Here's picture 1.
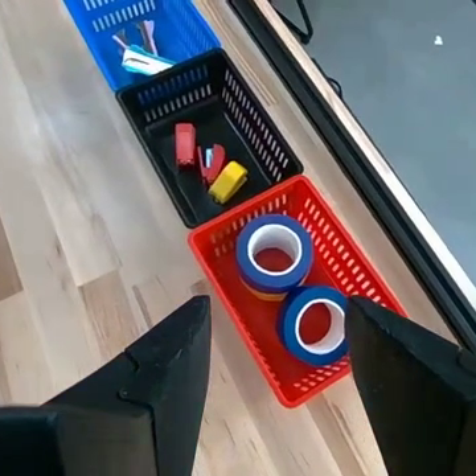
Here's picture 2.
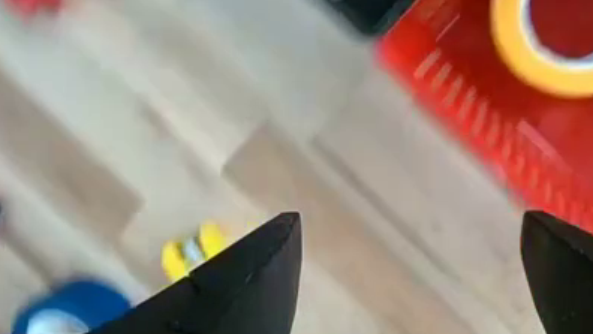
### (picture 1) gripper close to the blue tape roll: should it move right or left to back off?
Left.

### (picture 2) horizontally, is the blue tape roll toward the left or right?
Left.

